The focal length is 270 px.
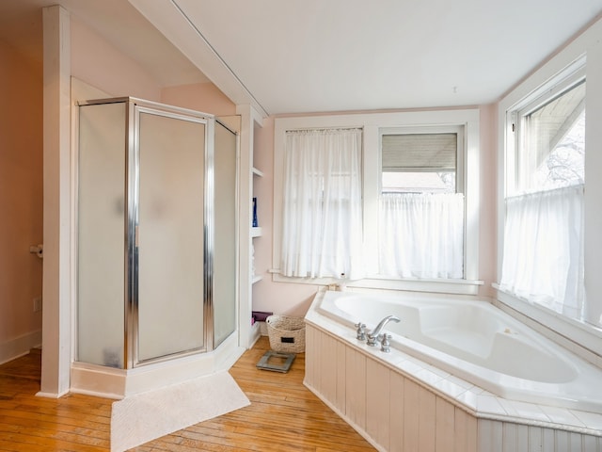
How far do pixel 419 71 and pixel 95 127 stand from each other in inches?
86.8

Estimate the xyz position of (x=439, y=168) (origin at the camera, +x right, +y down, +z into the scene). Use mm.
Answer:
(1297, -541, 2504)

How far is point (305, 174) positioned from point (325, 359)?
1.60 m

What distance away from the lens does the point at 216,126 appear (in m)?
2.04

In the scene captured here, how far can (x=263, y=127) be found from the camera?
2705 mm

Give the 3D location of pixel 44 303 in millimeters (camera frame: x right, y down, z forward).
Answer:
(-1583, 479, 1654)

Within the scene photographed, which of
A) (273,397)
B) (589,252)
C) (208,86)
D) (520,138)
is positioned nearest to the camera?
(589,252)

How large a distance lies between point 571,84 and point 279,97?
77.5 inches

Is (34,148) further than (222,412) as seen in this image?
Yes

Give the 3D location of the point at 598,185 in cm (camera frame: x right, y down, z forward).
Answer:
(147, -20, 133)

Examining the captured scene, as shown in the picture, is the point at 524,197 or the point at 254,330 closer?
the point at 524,197

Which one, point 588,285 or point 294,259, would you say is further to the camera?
point 294,259

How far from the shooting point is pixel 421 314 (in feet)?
7.22

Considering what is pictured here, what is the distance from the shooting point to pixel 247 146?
7.77 feet

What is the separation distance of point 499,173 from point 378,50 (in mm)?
1454

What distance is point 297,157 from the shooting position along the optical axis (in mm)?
2627

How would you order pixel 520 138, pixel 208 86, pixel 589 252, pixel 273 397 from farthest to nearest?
pixel 208 86 > pixel 520 138 > pixel 273 397 > pixel 589 252

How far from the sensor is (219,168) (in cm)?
210

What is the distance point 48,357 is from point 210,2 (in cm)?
225

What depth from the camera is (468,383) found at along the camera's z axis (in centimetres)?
113

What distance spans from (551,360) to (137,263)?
2455mm

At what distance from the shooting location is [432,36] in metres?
1.53

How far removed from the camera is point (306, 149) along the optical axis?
259cm
